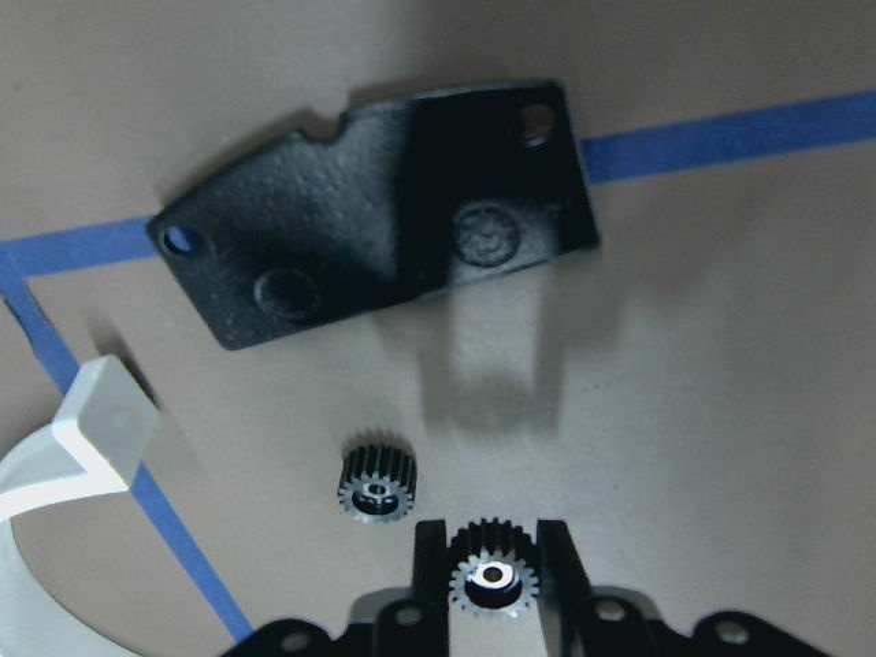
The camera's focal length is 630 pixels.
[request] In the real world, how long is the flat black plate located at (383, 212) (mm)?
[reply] 87 millimetres
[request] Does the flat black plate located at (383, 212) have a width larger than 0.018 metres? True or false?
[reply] true
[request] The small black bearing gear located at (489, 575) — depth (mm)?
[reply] 129 millimetres
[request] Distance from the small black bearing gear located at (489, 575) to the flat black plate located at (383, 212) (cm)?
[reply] 7.6 centimetres
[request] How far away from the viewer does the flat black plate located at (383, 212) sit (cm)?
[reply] 12.6 centimetres
